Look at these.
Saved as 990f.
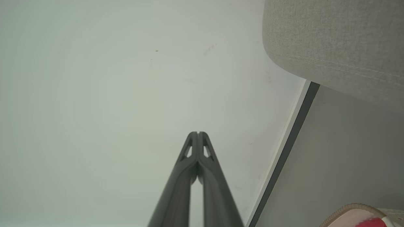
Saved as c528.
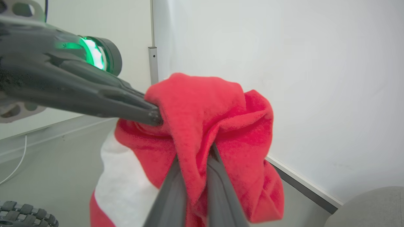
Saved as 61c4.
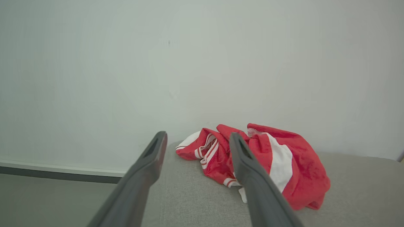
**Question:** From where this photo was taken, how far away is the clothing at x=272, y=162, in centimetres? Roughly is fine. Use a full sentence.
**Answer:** The photo places the clothing at x=272, y=162 at a depth of 25 cm.

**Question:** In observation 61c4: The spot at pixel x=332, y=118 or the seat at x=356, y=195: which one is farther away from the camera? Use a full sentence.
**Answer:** When the spot at pixel x=332, y=118 and the seat at x=356, y=195 are compared by camera distance, the farther is the spot at pixel x=332, y=118.

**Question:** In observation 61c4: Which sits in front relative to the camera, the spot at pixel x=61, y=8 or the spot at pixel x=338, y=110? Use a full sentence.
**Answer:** When the spot at pixel x=61, y=8 and the spot at pixel x=338, y=110 are compared by distance to the camera, the closer is the spot at pixel x=61, y=8.

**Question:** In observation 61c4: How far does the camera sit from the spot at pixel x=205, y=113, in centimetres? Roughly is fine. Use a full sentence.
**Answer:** The camera depth at the spot at pixel x=205, y=113 is 61 cm.

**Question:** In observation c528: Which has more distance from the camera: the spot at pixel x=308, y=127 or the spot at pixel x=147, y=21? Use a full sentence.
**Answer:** Between the spot at pixel x=147, y=21 and the spot at pixel x=308, y=127, the object deeper in the scene is the spot at pixel x=147, y=21.

